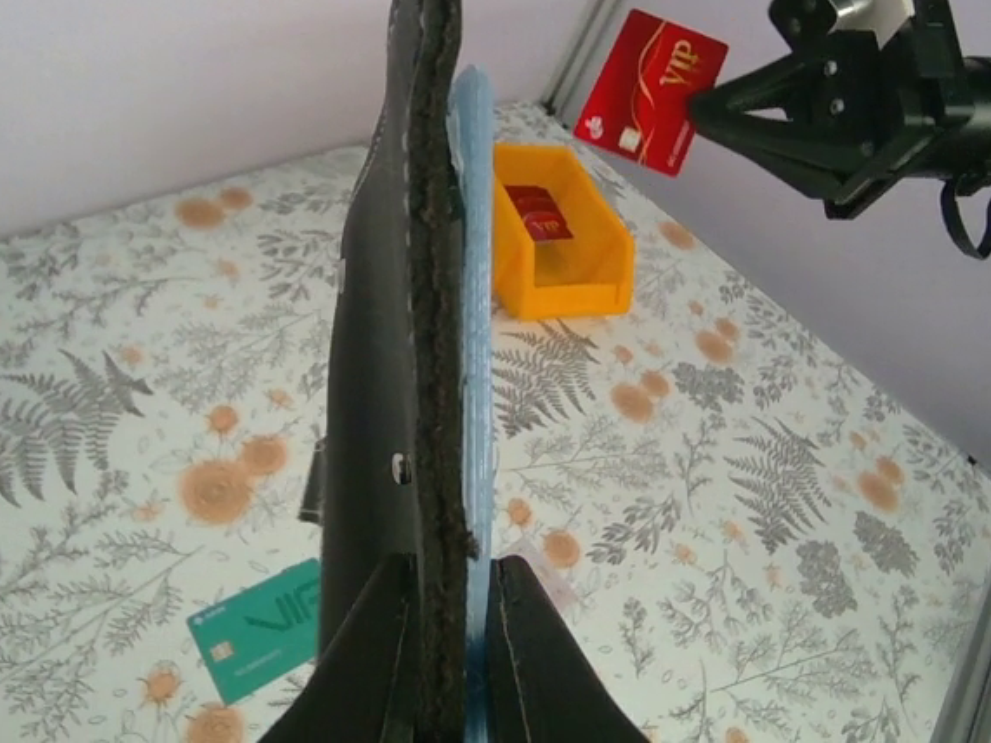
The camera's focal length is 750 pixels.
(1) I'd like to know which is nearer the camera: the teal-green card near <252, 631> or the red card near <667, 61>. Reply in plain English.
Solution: Between the teal-green card near <252, 631> and the red card near <667, 61>, the one more in the foreground is the red card.
